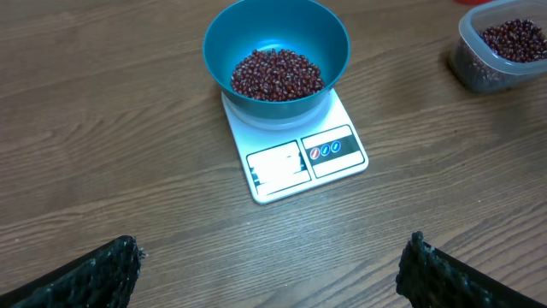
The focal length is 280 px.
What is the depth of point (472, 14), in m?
0.375
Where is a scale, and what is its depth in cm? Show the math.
Location: (301, 151)
Endpoints: (238, 150), (347, 114)
Apparent span = sqrt((347 - 238)^2 + (150 - 114)^2) = 115 px
Physical span ≈ 15.1 cm
Distance from the camera = focal length * physical span / apparent span = 280 * 15.1 / 115 = 36.8 cm
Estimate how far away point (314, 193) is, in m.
0.347
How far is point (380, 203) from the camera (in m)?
0.341
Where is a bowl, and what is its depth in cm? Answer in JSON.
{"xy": [261, 25], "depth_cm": 37.2}
